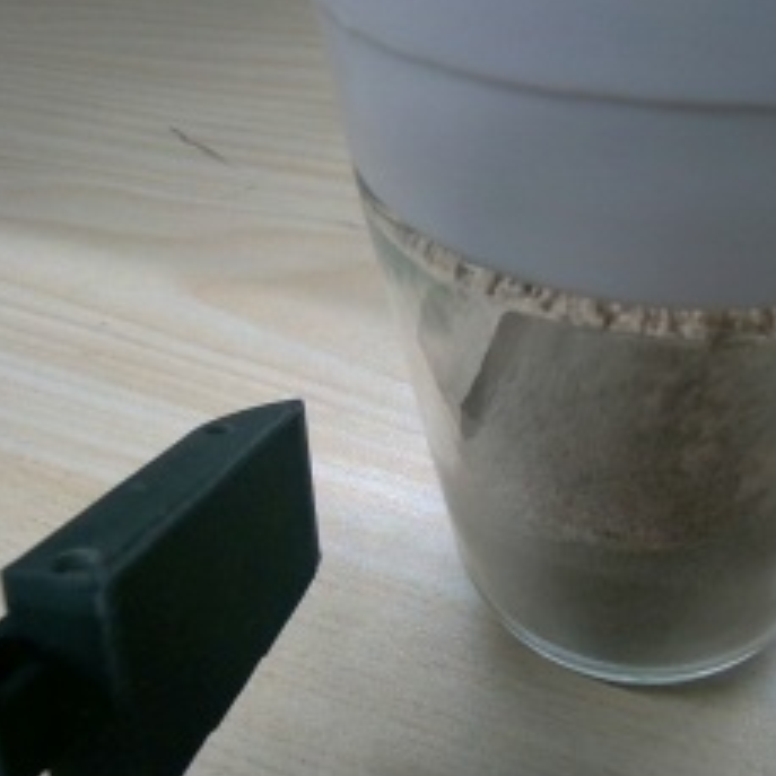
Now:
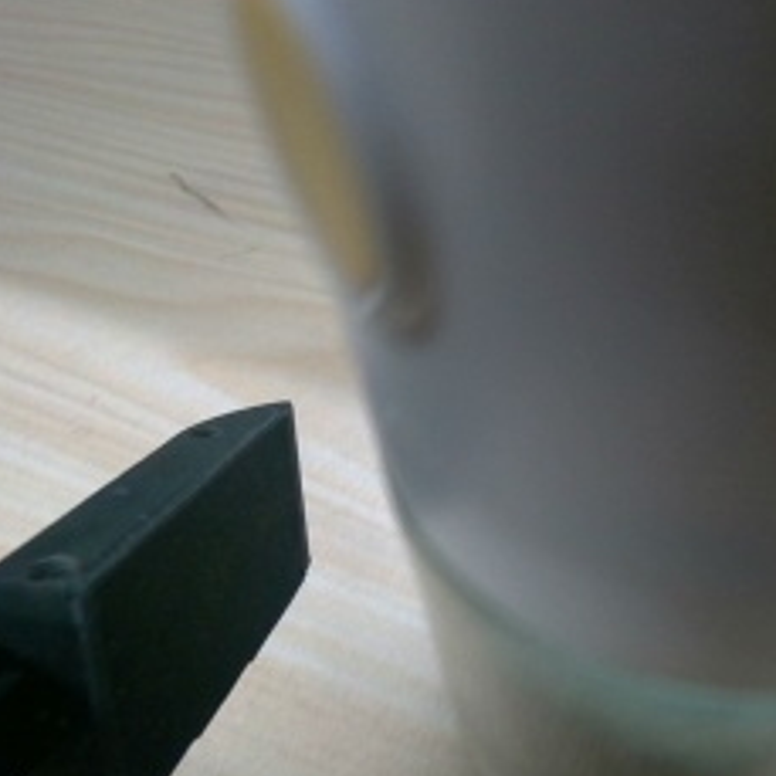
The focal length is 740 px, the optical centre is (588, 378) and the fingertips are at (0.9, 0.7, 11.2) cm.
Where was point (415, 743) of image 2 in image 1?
[445, 612]
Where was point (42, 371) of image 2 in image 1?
[50, 303]
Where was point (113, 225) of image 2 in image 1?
[116, 175]
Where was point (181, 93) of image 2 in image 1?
[178, 58]
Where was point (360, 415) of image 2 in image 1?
[364, 323]
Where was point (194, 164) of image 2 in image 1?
[192, 118]
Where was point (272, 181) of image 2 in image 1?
[270, 128]
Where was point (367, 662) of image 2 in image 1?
[390, 543]
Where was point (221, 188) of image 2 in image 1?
[220, 137]
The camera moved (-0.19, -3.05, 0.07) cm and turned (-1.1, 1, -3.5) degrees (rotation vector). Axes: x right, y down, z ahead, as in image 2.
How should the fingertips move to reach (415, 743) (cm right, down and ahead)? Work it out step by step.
Match in image 1: (445, 612)
Lens distortion: small
With the camera's turn undone = (445, 612) rotated by (1.1, -1, 3.5) degrees = (419, 588)
Disparity in y = 588 − 743 = -155 px
Pixels from centre = 588 − 378 = 210 px
Depth = (focal length × move down − pixels from centre × move ahead) / disparity = (740 × (-3.05) − 210 × 0.07) / (-155) = (-2257 − 14.7) / (-155) = -2271.7 / (-155) = 14.7 cm
Right of the camera = (x − centre x) × depth / focal length = (415 − 588) × 14.7 / 740 = -3.4 cm
Down from the camera = (y − centre y) × depth / focal length = (743 − 378) × 14.7 / 740 = 7.3 cm
Offset = (right, down, depth) − fingertips = (-3.4, 7.3, 14.7) − (0.9, 0.7, 11.2) = (-4.3, 6.6, 3.5) cm
Would closing now pinch that exact spot? no
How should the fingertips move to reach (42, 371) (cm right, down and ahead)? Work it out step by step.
Match in image 1: (50, 303)
Lens distortion: small
With the camera's turn undone = (50, 303) rotated by (1.1, -1, 3.5) degrees = (35, 254)
Disparity in y = 254 − 371 = -117 px
Pixels from centre = 254 − 378 = -124 px
Depth = (focal length × move down − pixels from centre × move ahead) / disparity = (740 × (-3.05) − (-124) × 0.07) / (-117) = (-2257 − (-8.68)) / (-117) = -2248.32 / (-117) = 19.2 cm
Right of the camera = (x − centre x) × depth / focal length = (42 − 588) × 19.2 / 740 = -14.2 cm
Down from the camera = (y − centre y) × depth / focal length = (371 − 378) × 19.2 / 740 = -0.2 cm
Offset = (right, down, depth) − fingertips = (-14.2, -0.2, 19.2) − (0.9, 0.7, 11.2) = (-15.1, -0.9, 8.0) cm
Would closing now pinch that exact spot? no
